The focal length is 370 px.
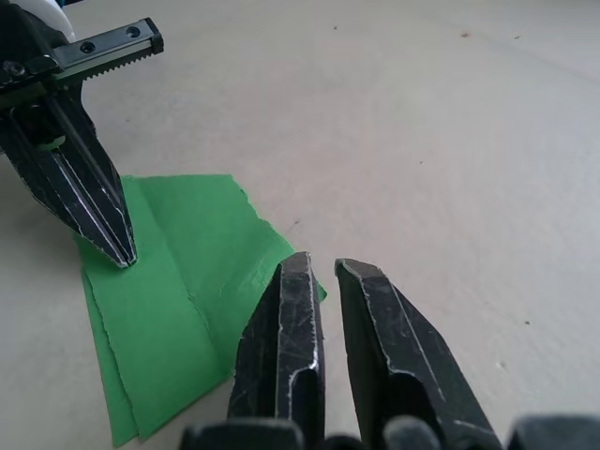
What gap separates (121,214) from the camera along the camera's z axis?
0.481ft

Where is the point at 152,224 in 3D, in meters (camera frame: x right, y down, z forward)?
(-0.067, 0.001, 0.167)

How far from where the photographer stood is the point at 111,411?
0.120 m

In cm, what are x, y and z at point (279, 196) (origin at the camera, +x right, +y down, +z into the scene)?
(-0.9, -1.2, 16.3)

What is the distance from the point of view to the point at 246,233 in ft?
0.504

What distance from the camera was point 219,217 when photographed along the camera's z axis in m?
0.161

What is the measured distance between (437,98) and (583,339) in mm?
123

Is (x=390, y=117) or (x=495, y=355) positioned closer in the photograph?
(x=495, y=355)

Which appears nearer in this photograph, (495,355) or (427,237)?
(495,355)

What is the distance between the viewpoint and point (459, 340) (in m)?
0.115

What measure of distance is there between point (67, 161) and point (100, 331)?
0.069 m

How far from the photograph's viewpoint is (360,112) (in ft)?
0.611

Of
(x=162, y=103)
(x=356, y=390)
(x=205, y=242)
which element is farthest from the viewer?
(x=162, y=103)

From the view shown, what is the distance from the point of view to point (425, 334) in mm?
67

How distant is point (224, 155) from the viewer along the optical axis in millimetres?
186

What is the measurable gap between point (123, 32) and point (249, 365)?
14.9cm

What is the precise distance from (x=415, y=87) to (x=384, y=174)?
0.206 ft

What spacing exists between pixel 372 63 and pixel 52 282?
19.7 centimetres

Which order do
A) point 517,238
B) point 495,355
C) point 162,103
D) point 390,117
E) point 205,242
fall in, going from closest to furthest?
point 495,355, point 517,238, point 205,242, point 390,117, point 162,103

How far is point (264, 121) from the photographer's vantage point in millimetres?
196

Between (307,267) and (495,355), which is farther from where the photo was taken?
(495,355)

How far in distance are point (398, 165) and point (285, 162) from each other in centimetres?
5.2

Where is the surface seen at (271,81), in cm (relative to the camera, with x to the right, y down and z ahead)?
(-1.7, -8.4, 21.6)
